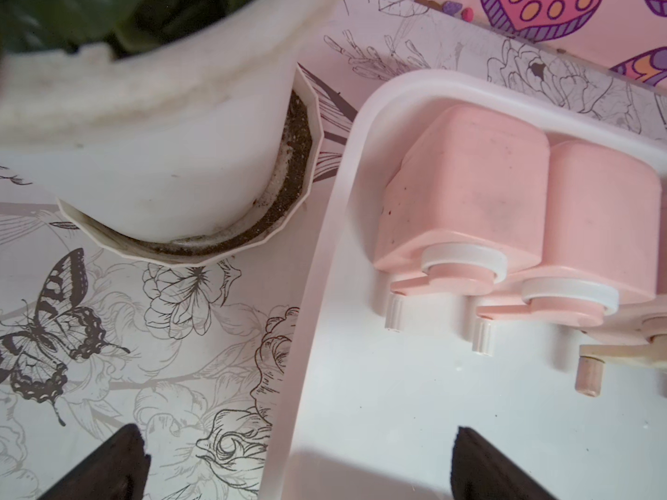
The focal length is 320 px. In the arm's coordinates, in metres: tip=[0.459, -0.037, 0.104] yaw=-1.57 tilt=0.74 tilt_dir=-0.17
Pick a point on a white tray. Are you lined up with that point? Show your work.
White tray: at (663, 481)
Going straight down, the gripper lands at: (291, 428)
Error right in the image ≈ 0.242 m
Error up in the image ≈ -0.048 m
Image right, in the arm's axes = (cos(yaw), sin(yaw)) = (cos(-1.57), sin(-1.57)) = (0.001, -1.000)
Image up, in the arm's axes = (-sin(yaw), cos(yaw)) = (1.000, 0.001)
Move = error right × image right + error up × image up = 0.242 × (0.001, -1.000) + (-0.048) × (1.000, 0.001) = (-0.048, -0.242) m
Goal = tip + move = (0.459, -0.037) + (-0.048, -0.242) = (0.411, -0.279) m
Length of the move = √((-0.048)² + (-0.242)²) = 0.247 m
Lined up (within 0.02 m)? 0.247 ≥ 0.02, so no
